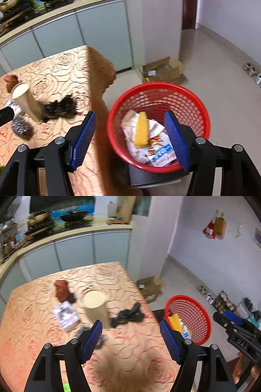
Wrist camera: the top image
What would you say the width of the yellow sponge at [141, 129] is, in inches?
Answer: 1.2in
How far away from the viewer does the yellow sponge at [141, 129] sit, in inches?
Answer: 11.3in
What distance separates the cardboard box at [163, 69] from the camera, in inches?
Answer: 41.3in
